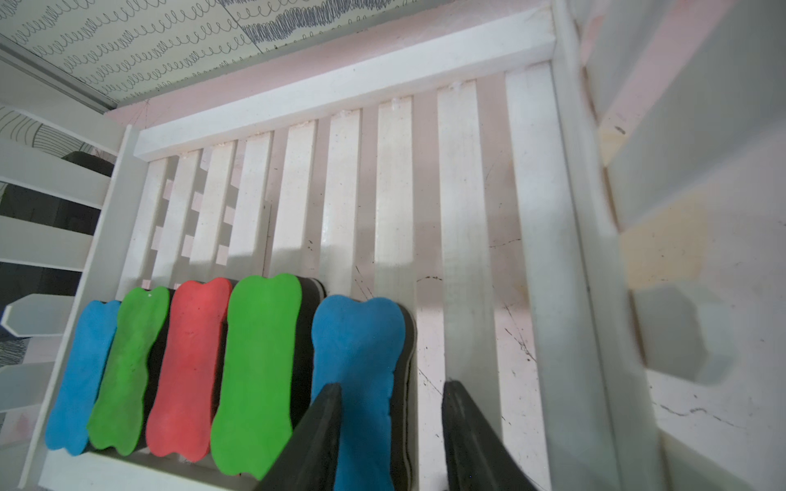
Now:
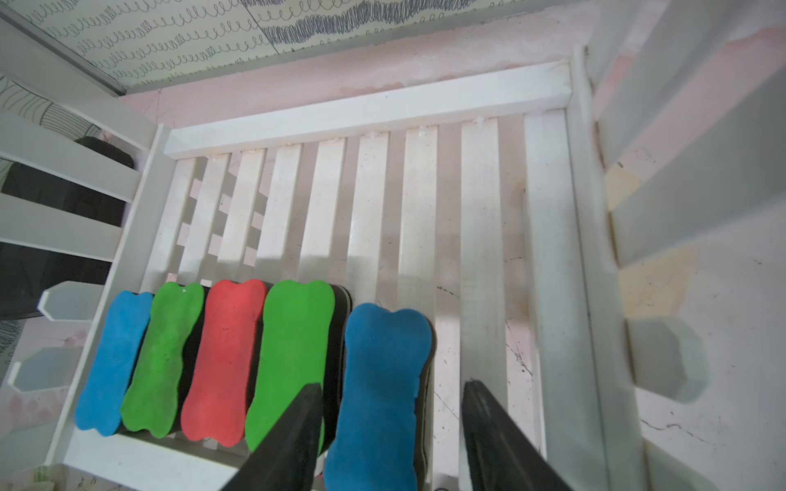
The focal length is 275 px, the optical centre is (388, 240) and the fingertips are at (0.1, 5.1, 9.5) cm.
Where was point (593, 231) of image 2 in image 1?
[588, 192]
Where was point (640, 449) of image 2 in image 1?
[656, 442]
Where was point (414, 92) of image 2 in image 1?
[384, 60]
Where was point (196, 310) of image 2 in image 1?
[161, 315]
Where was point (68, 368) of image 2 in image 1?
[40, 385]
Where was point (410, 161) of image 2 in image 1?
[384, 137]
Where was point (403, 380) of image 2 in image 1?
[375, 378]
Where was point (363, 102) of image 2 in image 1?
[331, 78]
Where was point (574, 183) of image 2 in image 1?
[564, 142]
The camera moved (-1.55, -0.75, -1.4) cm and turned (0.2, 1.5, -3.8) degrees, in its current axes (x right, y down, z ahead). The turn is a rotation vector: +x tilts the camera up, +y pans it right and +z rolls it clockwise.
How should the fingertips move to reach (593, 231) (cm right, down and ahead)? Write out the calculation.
In image 1: (588, 192)
Lens distortion: small
Without the rotation = (588, 192) rotated by (-0.2, -1.5, 3.8) degrees = (580, 207)
Disparity in y = 207 - 231 = -24 px
Pixels from centre = 207 - 240 = -33 px
Depth = (focal length × move down - pixels from centre × move ahead) / disparity = (275 × (-0.75) - (-33) × (-1.4)) / (-24) = (-206.25 - 46.2) / (-24) = -252.45 / (-24) = 10.5 cm
Right of the camera = (x - centre x) × depth / focal length = (593 - 388) × 10.5 / 275 = 7.8 cm
Down from the camera = (y - centre y) × depth / focal length = (231 - 240) × 10.5 / 275 = -0.3 cm
From the fingertips = (right, down, depth) - fingertips = (7.8, -0.3, 10.5) - (0.1, 5.1, 9.5) = (7.7, -5.4, 1.0) cm
Is that point where the fingertips would close? no
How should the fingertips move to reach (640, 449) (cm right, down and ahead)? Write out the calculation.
In image 1: (656, 442)
Lens distortion: small
Without the rotation = (656, 442) rotated by (-0.2, -1.5, 3.8) degrees = (629, 455)
Disparity in x = 629 - 640 = -11 px
Pixels from centre = 629 - 388 = 241 px
Depth = (focal length × move right - pixels from centre × move ahead) / disparity = (275 × (-1.55) - 241 × (-1.4)) / (-11) = (-426.25 - (-337.4)) / (-11) = -88.85 / (-11) = 8.1 cm
Right of the camera ≈ 7.4 cm
Down from the camera ≈ 5.8 cm
From the fingertips = (right, down, depth) - fingertips = (7.4, 5.8, 8.1) - (0.1, 5.1, 9.5) = (7.3, 0.7, -1.4) cm
Is that point where the fingertips would close? no
